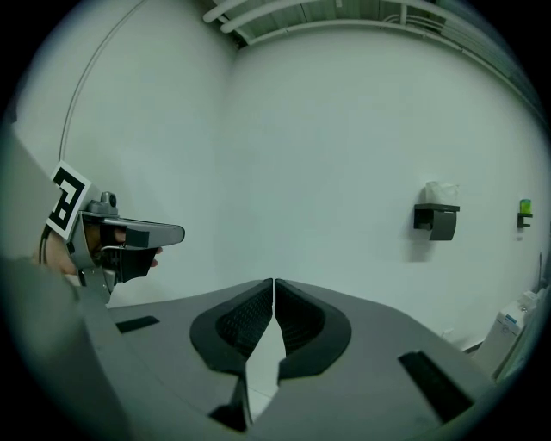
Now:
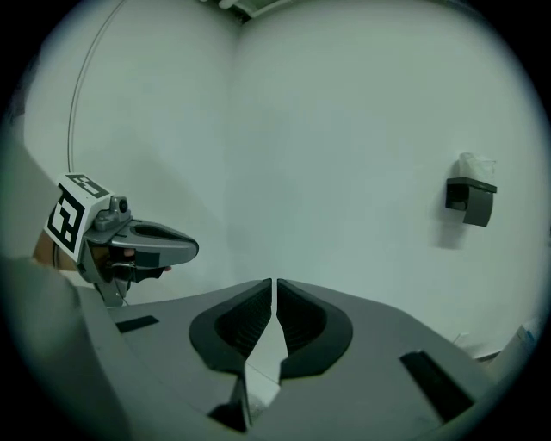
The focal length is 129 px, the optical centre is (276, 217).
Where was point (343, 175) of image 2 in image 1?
[324, 207]
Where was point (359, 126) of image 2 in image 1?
[339, 164]
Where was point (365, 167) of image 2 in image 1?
[343, 200]
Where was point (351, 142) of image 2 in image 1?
[332, 178]
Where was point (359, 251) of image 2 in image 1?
[341, 272]
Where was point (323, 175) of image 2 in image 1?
[307, 206]
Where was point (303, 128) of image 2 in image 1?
[290, 164]
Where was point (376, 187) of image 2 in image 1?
[353, 216]
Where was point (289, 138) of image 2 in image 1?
[277, 172]
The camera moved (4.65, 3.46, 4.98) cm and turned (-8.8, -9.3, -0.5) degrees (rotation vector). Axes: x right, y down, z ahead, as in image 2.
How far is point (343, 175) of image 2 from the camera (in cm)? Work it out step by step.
In image 1: (324, 207)
Lens distortion: too large to triangulate
Depth by eye ≈ 44.0 cm
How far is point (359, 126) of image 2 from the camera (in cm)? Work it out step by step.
In image 1: (339, 164)
Lens distortion: too large to triangulate
Depth by eye ≈ 37.3 cm
